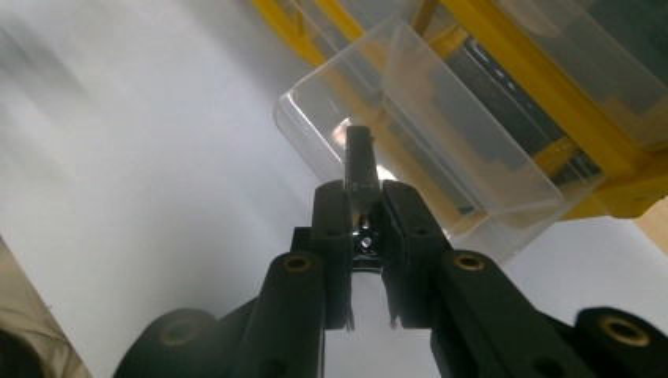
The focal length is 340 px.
Does this frame include the open drawer?
Answer: Yes
